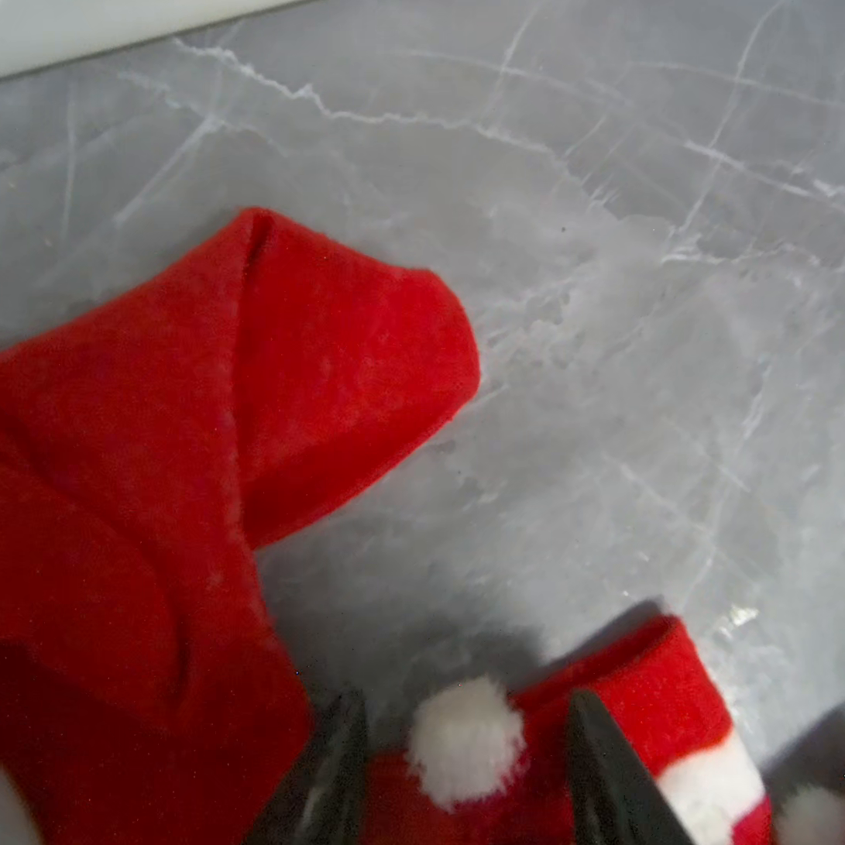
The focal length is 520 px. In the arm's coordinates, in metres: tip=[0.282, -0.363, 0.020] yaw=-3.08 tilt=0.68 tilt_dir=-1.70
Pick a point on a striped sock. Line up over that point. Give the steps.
Striped sock: pixel (667, 665)
Where the gripper would land: (477, 718)
Offset right in the image ≈ 0.037 m
Offset up in the image ≈ 0.008 m
Image right, in the arm's axes = (cos(yaw), sin(yaw)) = (cos(-3.08), sin(-3.08)) = (-0.998, -0.062)
Image up, in the arm's axes = (-sin(yaw), cos(yaw)) = (0.062, -0.998)
Move = offset right · image right + offset up · image up = 0.037 · (-0.998, -0.062) + 0.008 · (0.062, -0.998) = (-0.036, -0.010) m
Target = tip + move = (0.282, -0.363) + (-0.036, -0.010) = (0.246, -0.373) m
Distance to move = √((-0.036)² + (-0.010)²) = 0.037 m
Lined up before the move (within 0.02 m)? 0.037 ≥ 0.02, so no
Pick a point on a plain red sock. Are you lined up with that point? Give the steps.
Plain red sock: pixel (121, 457)
Where the gripper would land: (477, 718)
Offset right in the image ≈ -0.058 m
Offset up in the image ≈ 0.043 m
Image right, in the arm's axes = (cos(yaw), sin(yaw)) = (cos(-3.08), sin(-3.08)) = (-0.998, -0.062)
Image up, in the arm's axes = (-sin(yaw), cos(yaw)) = (0.062, -0.998)
Move = offset right · image right + offset up · image up = -0.058 · (-0.998, -0.062) + 0.043 · (0.062, -0.998) = (0.061, -0.039) m
Target = tip + move = (0.282, -0.363) + (0.061, -0.039) = (0.343, -0.402) m
Distance to move = √(0.061² + (-0.039)²) = 0.072 m
Lined up (within 0.02 m)? 0.072 ≥ 0.02, so no
